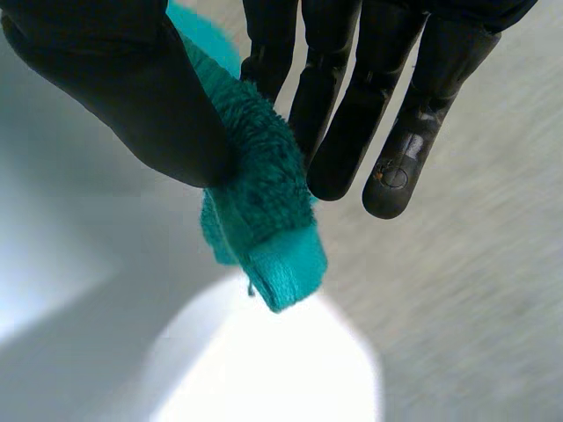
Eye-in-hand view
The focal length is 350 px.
The nearer to the camera, of the surface at (113, 388) and the surface at (106, 269), is the surface at (113, 388).
The nearer to the camera, of the surface at (148, 325) and the surface at (442, 359), is the surface at (148, 325).
The nearer to the camera, of the surface at (25, 225) and the surface at (434, 240), is the surface at (25, 225).
The distance from the surface at (148, 325) to the surface at (113, 388) is 8 cm.
The surface at (106, 269) and the surface at (408, 318) are 52 cm apart.
The depth at the surface at (408, 318) is 64 cm.
The direct distance between the surface at (25, 225) and the surface at (442, 359) works out to 68 cm.
